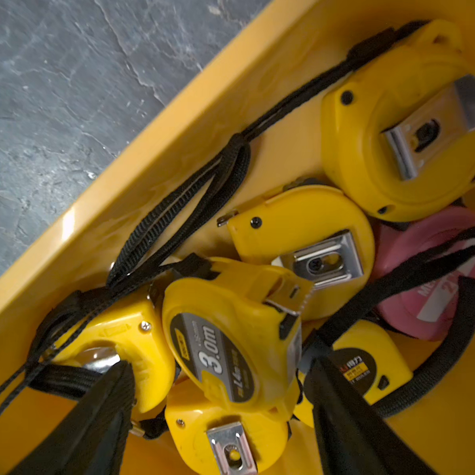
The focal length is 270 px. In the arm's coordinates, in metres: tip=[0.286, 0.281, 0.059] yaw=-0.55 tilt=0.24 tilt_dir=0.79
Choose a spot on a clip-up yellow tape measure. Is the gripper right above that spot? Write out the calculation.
Clip-up yellow tape measure: pixel (231, 312)
Going straight down, the gripper lands at: (220, 374)
Offset right in the picture ≈ 0.003 m
Offset up in the picture ≈ 0.025 m
Picture right, in the arm's axes = (cos(yaw), sin(yaw)) = (cos(-0.55), sin(-0.55)) = (0.853, -0.523)
Picture up, in the arm's axes = (-sin(yaw), cos(yaw)) = (0.523, 0.853)
Move = offset right * picture right + offset up * picture up = 0.003 * (0.853, -0.523) + 0.025 * (0.523, 0.853) = (0.016, 0.020) m
Target = tip + move = (0.286, 0.281) + (0.016, 0.020) = (0.302, 0.301) m
Distance to move = sqrt(0.016^2 + 0.020^2) = 0.026 m
Lined up (within 0.02 m)? 0.026 >= 0.02, so no
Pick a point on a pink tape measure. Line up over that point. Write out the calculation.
Pink tape measure: pixel (419, 312)
Going straight down, the gripper lands at: (220, 374)
Offset right in the picture ≈ 0.090 m
Offset up in the picture ≈ 0.010 m
Picture right, in the arm's axes = (cos(yaw), sin(yaw)) = (cos(-0.55), sin(-0.55)) = (0.853, -0.523)
Picture up, in the arm's axes = (-sin(yaw), cos(yaw)) = (0.523, 0.853)
Move = offset right * picture right + offset up * picture up = 0.090 * (0.853, -0.523) + 0.010 * (0.523, 0.853) = (0.082, -0.039) m
Target = tip + move = (0.286, 0.281) + (0.082, -0.039) = (0.368, 0.242) m
Distance to move = sqrt(0.082^2 + (-0.039)^2) = 0.091 m
Already lined up (within 0.02 m)? 0.091 >= 0.02, so no
